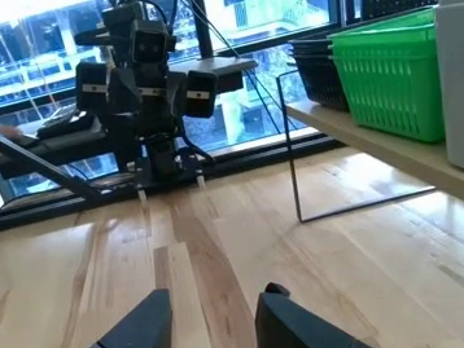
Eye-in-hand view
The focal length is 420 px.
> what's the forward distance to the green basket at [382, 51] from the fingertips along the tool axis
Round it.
19 cm
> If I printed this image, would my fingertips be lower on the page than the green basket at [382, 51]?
yep
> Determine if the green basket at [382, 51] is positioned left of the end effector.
nope
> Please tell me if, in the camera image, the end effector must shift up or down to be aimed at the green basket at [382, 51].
up
